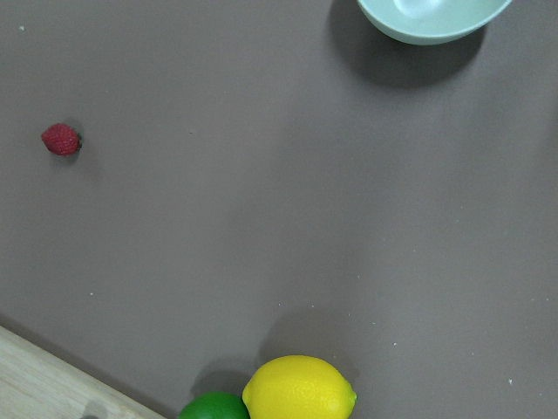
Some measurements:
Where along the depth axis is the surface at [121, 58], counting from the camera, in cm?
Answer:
40.5 centimetres
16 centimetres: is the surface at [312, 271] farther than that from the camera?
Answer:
yes
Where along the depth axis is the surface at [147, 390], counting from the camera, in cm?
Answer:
39.3 centimetres
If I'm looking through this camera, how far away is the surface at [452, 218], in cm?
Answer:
34.9 centimetres
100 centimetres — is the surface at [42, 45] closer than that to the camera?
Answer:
yes
